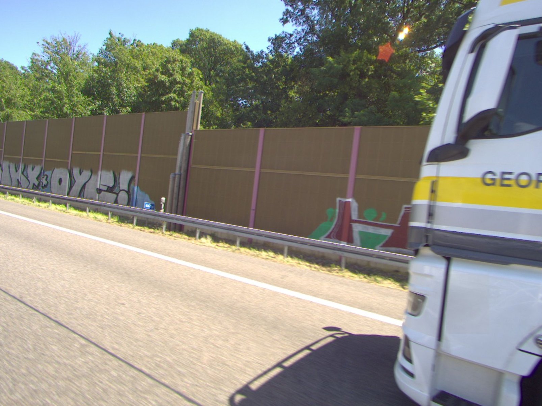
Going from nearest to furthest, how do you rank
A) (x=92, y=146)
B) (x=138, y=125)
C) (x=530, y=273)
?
(x=530, y=273) < (x=138, y=125) < (x=92, y=146)

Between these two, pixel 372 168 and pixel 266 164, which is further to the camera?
pixel 266 164

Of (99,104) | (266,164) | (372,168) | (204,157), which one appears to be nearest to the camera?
(372,168)

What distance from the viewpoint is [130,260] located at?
24.8 feet

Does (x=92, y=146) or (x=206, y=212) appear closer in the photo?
(x=206, y=212)

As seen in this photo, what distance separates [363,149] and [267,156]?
389 centimetres

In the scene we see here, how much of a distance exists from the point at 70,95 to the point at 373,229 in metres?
29.5

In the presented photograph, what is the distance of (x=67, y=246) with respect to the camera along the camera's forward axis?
27.0ft

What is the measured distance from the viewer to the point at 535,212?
2.16m

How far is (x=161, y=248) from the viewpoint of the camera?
31.7 feet

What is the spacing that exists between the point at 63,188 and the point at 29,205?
6.02m

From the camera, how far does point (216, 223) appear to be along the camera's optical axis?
14656 mm

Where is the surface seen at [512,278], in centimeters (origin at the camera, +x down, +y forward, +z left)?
(50, 220, -166)

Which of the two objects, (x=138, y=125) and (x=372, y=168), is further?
(x=138, y=125)

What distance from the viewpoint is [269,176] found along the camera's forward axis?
13.2m

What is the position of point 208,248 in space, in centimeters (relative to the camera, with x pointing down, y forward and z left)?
(146, 1122, 206)

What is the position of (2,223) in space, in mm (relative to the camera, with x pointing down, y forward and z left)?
(627, 11053, 8490)

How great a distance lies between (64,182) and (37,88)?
2676cm

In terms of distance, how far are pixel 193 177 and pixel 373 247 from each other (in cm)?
880

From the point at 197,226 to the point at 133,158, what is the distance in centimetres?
1055

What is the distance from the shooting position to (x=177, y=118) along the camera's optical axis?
1874 cm

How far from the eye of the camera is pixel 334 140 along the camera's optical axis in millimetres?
11718

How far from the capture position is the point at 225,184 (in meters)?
14.5
